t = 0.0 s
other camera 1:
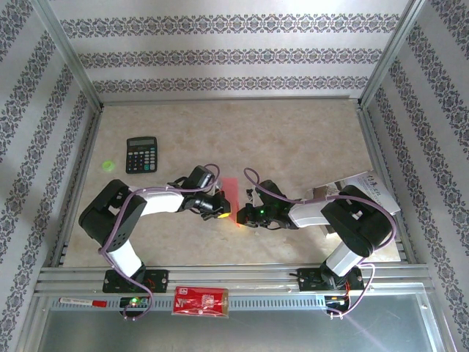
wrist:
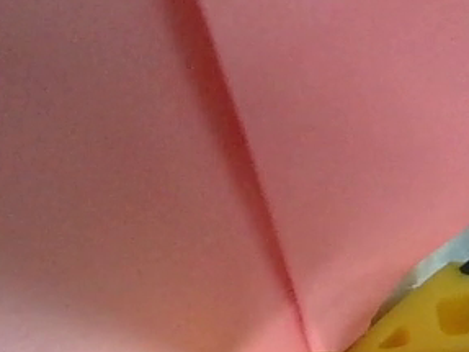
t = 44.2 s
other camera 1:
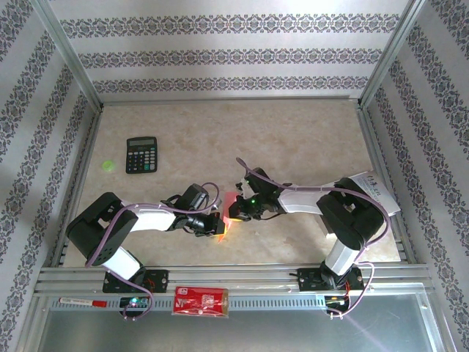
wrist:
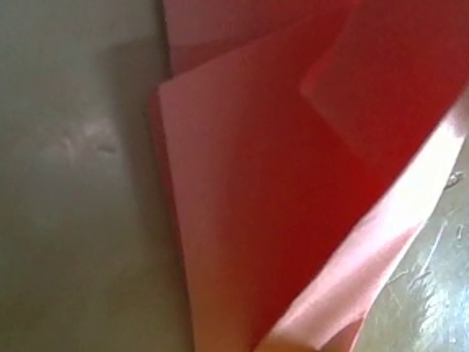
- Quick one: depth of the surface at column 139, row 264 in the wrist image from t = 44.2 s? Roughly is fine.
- 3 in.
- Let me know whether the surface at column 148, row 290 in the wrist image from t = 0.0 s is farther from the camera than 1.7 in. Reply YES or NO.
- YES.
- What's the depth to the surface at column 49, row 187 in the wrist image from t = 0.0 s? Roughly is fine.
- 3 in.
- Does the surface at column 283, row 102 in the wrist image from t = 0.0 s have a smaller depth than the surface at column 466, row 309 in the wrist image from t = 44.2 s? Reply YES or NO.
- YES.
